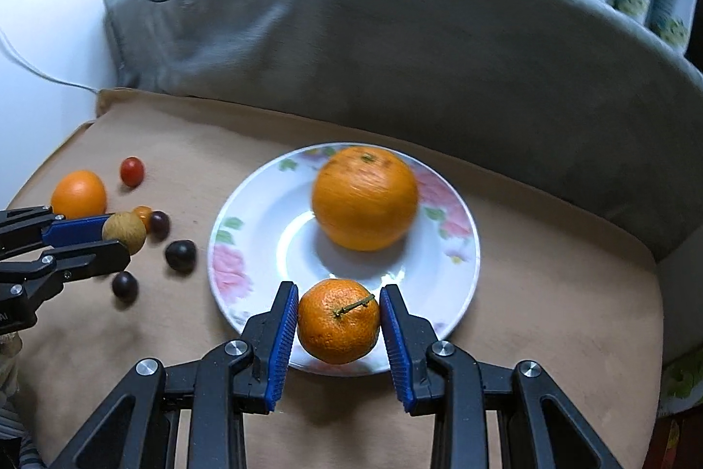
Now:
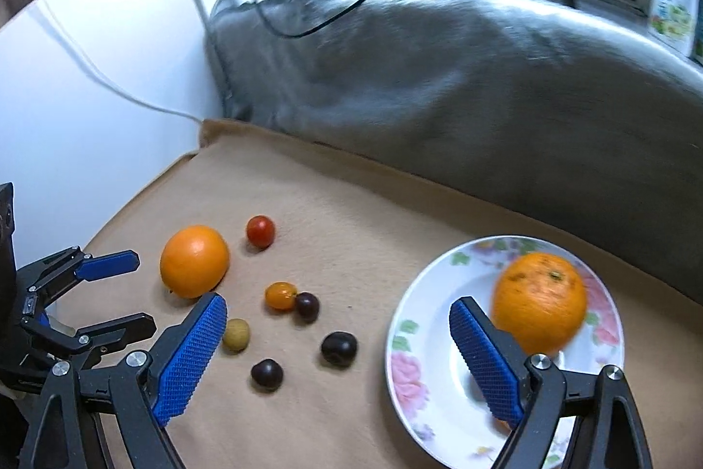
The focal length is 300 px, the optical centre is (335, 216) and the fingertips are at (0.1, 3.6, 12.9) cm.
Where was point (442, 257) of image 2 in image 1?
[269, 164]
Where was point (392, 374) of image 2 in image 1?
[213, 262]
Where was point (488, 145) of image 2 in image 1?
[311, 65]
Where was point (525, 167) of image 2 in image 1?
[349, 80]
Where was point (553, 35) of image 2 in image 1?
out of view
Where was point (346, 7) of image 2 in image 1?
out of view
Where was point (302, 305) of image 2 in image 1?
[154, 222]
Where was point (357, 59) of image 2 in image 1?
[210, 13]
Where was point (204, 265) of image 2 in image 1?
[83, 202]
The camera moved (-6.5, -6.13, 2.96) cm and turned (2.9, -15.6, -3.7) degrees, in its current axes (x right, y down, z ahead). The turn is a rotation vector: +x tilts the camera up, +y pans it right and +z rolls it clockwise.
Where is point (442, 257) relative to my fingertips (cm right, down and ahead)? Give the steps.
Same point in image 1: (269, 164)
Lens distortion: too large to triangulate
Depth by eye: about 21.1 cm
Right of the camera: about 7.9 cm
Down from the camera: about 3.1 cm
From the fingertips = (right, down, depth) - fingertips = (7.9, 3.1, 21.1) - (0.1, 3.6, 12.9) = (7.8, -0.5, 8.2) cm
If I closed now, would that point be between the fingertips? no
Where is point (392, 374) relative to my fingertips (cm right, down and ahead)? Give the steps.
Same point in image 1: (213, 262)
Lens distortion: too large to triangulate
Depth by eye: about 16.4 cm
Right of the camera: about 3.5 cm
Down from the camera: about 9.8 cm
From the fingertips = (right, down, depth) - fingertips = (3.5, 9.8, 16.4) - (0.1, 3.6, 12.9) = (3.4, 6.2, 3.5) cm
If I closed now, would that point be between the fingertips? no
